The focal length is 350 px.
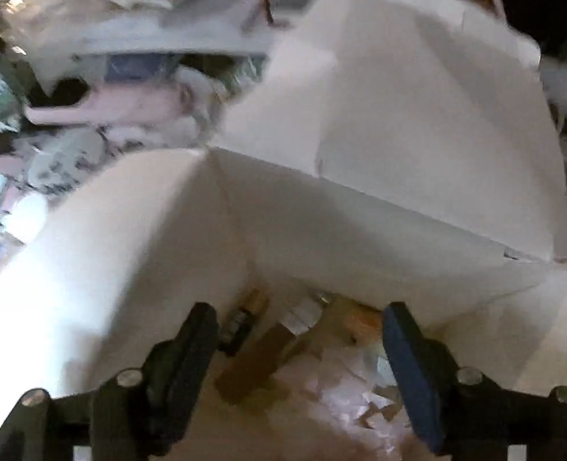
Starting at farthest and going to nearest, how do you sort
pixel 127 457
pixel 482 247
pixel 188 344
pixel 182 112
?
1. pixel 182 112
2. pixel 482 247
3. pixel 188 344
4. pixel 127 457

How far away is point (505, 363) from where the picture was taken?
0.396 feet

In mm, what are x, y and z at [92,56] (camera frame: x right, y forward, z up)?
(-208, 304, 184)

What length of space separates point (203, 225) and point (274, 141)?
4.8 centimetres

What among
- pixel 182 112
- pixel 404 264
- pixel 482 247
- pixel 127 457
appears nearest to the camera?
pixel 127 457

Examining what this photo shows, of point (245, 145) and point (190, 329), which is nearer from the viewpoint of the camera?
point (190, 329)

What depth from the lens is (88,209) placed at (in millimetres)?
128

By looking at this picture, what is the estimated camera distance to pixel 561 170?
12.1 cm

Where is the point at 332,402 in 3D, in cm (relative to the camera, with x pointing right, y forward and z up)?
(2.9, 19.7, -10.6)

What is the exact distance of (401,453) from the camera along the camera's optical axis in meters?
0.178

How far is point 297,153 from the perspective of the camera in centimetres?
12.2

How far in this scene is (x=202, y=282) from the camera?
0.526ft

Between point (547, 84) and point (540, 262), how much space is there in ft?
0.834

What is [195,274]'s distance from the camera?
153mm

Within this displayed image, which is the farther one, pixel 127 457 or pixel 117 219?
pixel 117 219

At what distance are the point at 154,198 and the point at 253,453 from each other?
17.0 centimetres

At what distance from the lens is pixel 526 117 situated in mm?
133

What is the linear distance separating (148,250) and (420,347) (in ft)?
0.298

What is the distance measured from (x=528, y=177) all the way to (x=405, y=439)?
0.166 metres

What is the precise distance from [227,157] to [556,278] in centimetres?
13.5

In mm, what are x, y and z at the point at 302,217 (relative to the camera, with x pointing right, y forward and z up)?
(8, 147, 5)

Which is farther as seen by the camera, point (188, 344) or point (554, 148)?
point (554, 148)

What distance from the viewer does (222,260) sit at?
0.175m
